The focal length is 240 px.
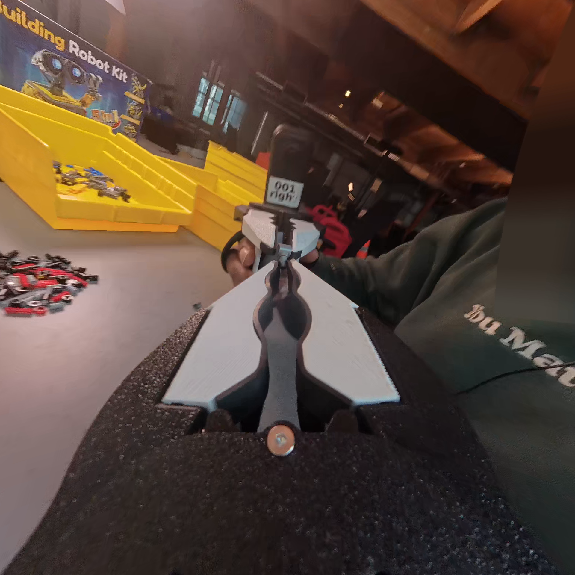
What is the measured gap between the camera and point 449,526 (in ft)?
0.134

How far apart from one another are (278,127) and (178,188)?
0.290 metres

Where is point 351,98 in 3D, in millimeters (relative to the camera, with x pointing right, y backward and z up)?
(1150, -4359, 3417)

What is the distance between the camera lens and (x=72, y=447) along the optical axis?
149 millimetres

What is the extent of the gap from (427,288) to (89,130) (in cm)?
69.9

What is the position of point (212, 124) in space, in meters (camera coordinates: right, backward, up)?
(-1.298, -4.158, 2.805)

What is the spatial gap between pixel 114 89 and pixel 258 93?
4569mm

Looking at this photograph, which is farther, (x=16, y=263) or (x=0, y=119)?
(x=0, y=119)

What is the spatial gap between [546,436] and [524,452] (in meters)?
0.016

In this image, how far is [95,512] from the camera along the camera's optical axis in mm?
42

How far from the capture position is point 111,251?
12.98 inches

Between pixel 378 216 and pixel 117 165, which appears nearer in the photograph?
pixel 117 165

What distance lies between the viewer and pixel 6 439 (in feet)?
0.455

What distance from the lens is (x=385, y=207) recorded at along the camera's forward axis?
134.5 cm

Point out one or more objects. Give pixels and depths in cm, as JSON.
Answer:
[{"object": "grey table", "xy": [93, 358], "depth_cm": 20.0}, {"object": "printed kit box", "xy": [71, 78], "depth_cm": 44.9}, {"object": "green sleeve", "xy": [420, 264], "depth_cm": 36.7}]

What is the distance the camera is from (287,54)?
3.703m

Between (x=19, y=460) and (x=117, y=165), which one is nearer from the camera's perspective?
(x=19, y=460)

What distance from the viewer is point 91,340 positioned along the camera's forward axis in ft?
0.695
